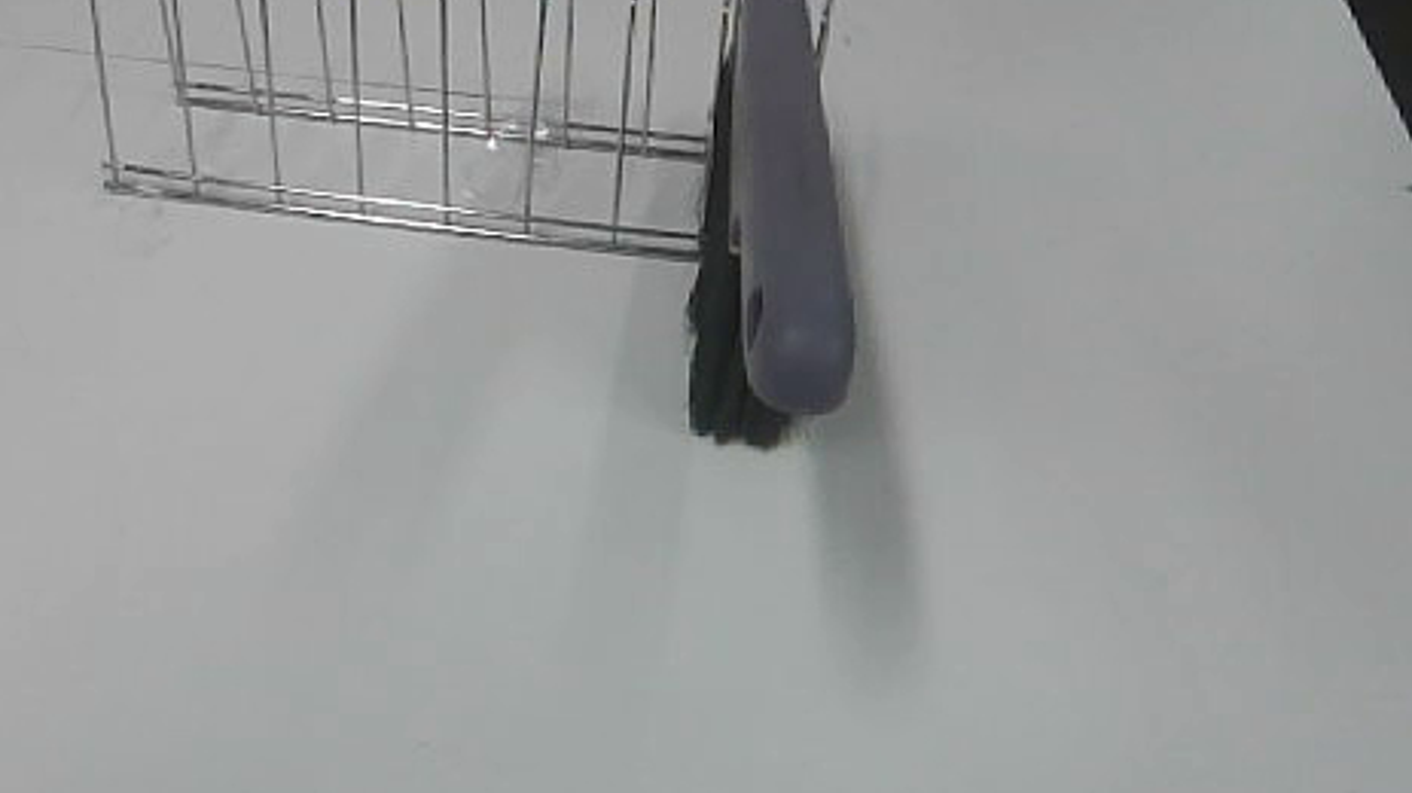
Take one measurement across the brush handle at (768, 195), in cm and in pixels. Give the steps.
True size ≈ 3.2 cm
Endpoints: (732, 199), (833, 190)
Size in the image = √((833 − 732)² + (199 − 190)²) = 101 px
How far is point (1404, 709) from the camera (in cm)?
48.3
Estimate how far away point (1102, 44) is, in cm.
80.1
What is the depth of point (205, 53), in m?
0.764
